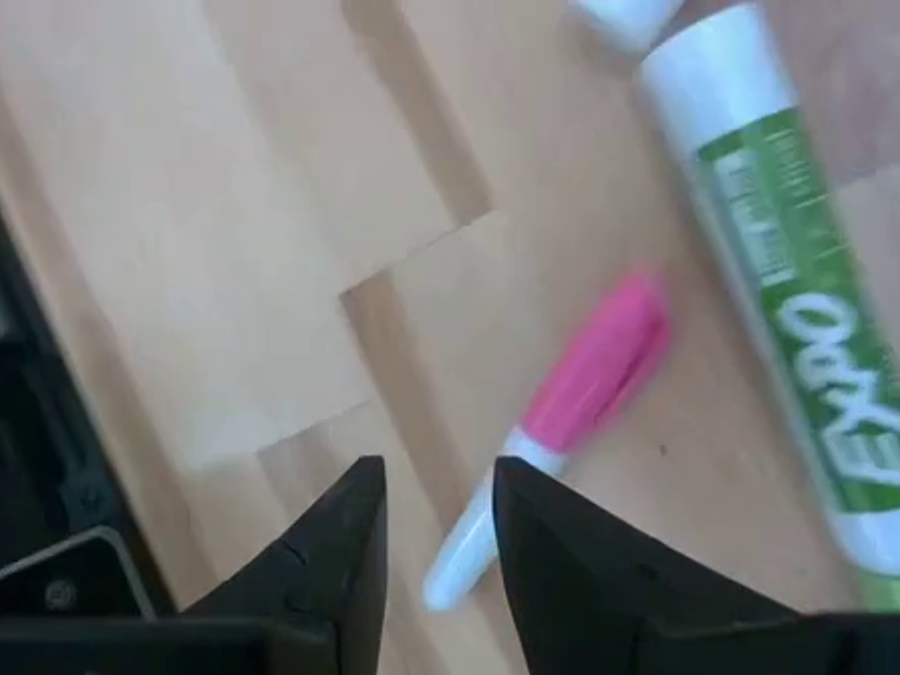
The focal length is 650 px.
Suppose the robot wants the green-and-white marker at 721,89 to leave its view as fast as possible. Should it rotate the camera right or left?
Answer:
Left
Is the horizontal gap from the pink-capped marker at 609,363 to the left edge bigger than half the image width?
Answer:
Yes
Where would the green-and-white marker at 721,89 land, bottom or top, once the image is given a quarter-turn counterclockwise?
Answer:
Top
